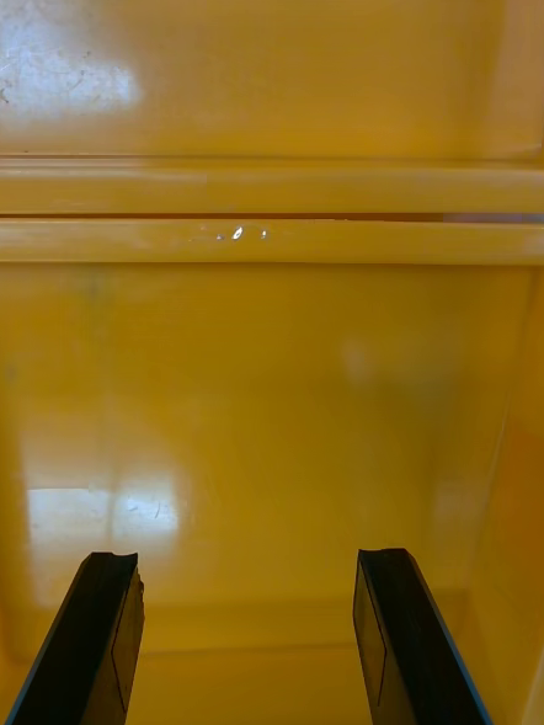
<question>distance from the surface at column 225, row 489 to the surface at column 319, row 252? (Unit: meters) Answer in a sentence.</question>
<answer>That's roughly 0.165 m.</answer>
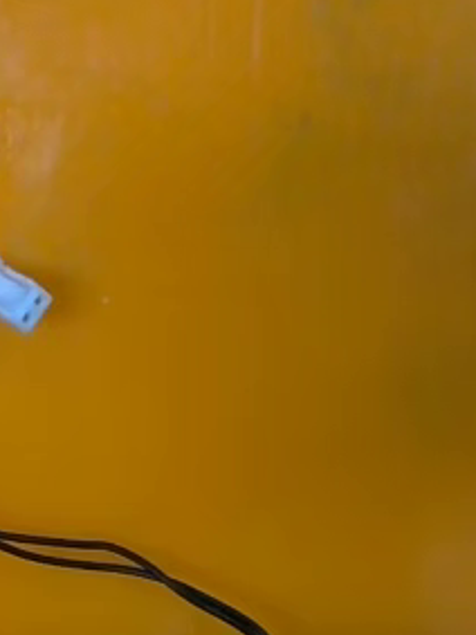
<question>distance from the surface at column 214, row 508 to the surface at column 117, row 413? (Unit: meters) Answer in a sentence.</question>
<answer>That's roughly 0.015 m.</answer>
